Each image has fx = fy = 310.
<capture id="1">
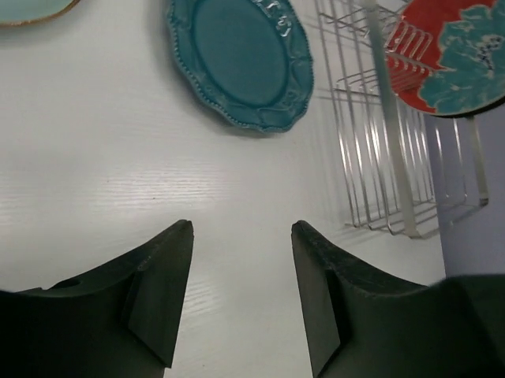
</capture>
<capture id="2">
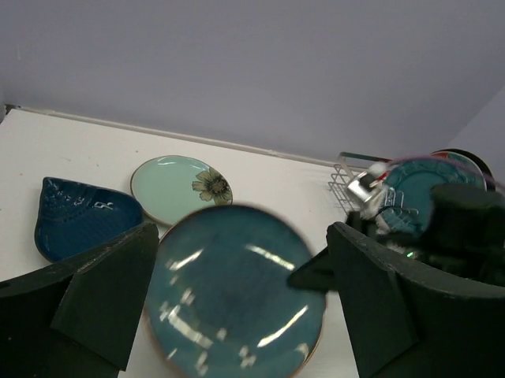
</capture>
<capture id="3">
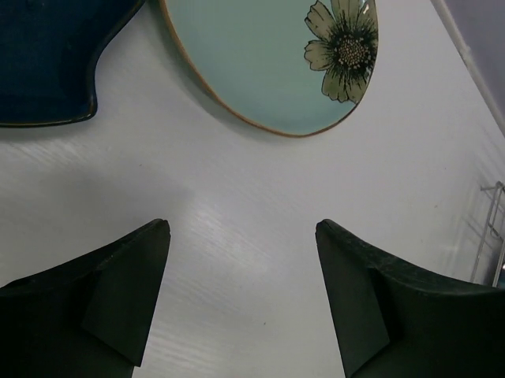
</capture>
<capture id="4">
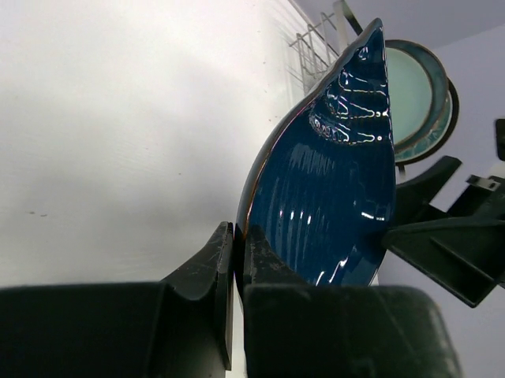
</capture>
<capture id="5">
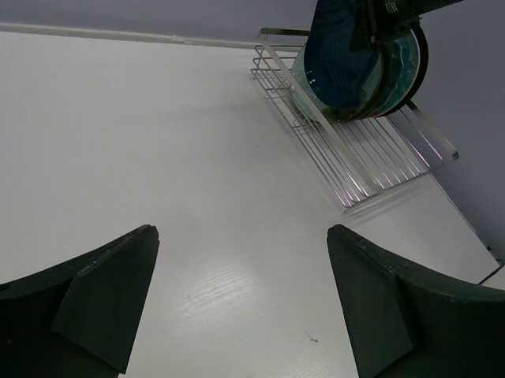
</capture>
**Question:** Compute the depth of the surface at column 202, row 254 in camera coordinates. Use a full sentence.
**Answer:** The distance from the camera to the surface at column 202, row 254 is 42.5 cm.

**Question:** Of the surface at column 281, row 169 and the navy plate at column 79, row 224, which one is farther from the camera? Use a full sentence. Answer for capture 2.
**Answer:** Of the navy plate at column 79, row 224 and the surface at column 281, row 169, the more distant from the viewpoint is the surface at column 281, row 169.

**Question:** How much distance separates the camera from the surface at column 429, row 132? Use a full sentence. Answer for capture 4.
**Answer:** Relative to the camera, the surface at column 429, row 132 sits at a depth of 55.1 cm.

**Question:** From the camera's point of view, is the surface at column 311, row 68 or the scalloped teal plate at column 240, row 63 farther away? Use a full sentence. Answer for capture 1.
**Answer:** Between the surface at column 311, row 68 and the scalloped teal plate at column 240, row 63, the one that lies farther from the camera is the surface at column 311, row 68.

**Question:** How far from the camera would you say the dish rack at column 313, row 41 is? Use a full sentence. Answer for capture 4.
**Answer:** The camera is separated from the dish rack at column 313, row 41 by 67.3 cm.

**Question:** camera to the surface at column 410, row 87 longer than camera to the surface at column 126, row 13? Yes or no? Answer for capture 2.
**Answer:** yes

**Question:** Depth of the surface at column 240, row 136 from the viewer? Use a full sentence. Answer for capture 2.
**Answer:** The camera is separated from the surface at column 240, row 136 by 81.2 cm.

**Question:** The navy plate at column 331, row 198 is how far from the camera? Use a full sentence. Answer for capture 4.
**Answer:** The distance between the camera and the navy plate at column 331, row 198 comes out to 17.9 cm.

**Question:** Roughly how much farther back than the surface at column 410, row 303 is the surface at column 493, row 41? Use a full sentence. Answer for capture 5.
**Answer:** How much farther the surface at column 493, row 41 is than the surface at column 410, row 303 from the camera: 59.3 cm.

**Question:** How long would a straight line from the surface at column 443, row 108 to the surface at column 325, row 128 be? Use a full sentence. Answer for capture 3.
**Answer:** The actual distance between the surface at column 443, row 108 and the surface at column 325, row 128 is close to 22.8 cm.

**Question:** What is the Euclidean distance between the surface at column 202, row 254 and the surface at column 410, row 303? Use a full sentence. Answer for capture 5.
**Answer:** Going straight from the surface at column 202, row 254 to the surface at column 410, row 303 covers 37.4 cm.

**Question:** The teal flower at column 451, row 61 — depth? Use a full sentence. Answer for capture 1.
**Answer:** The depth of the teal flower at column 451, row 61 is 49.6 cm.

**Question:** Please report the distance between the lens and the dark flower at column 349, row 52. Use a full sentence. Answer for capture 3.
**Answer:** The dark flower at column 349, row 52 has a depth from the camera of 27.2 cm.

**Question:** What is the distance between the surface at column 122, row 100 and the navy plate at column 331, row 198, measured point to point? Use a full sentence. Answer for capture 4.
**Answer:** The direct distance between the surface at column 122, row 100 and the navy plate at column 331, row 198 works out to 19.3 cm.

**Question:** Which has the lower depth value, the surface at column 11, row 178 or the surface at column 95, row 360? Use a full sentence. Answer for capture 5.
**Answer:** The nearer to the camera, of the surface at column 11, row 178 and the surface at column 95, row 360, is the surface at column 95, row 360.

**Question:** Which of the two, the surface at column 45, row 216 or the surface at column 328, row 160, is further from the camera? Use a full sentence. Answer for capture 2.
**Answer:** Of the pair the surface at column 45, row 216 and the surface at column 328, row 160, the one farther out is the surface at column 328, row 160.

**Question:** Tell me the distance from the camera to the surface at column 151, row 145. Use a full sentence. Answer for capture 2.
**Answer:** The surface at column 151, row 145 sits 68.5 cm from the camera.

